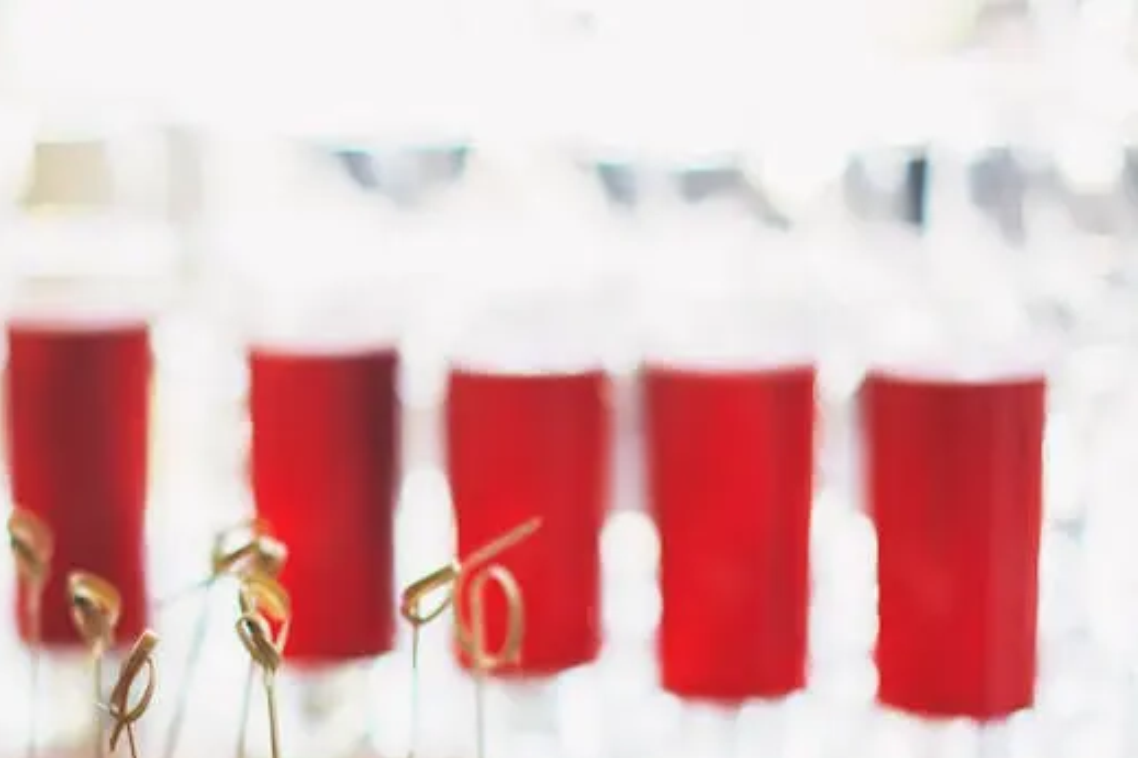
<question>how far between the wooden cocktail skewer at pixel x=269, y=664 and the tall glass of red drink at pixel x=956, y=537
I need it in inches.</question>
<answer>Taking depth into account, the wooden cocktail skewer at pixel x=269, y=664 and the tall glass of red drink at pixel x=956, y=537 are 14.7 inches apart.</answer>
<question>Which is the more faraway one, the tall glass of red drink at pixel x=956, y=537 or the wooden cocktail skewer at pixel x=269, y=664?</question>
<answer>Out of the tall glass of red drink at pixel x=956, y=537 and the wooden cocktail skewer at pixel x=269, y=664, the one further from the camera is the tall glass of red drink.</answer>
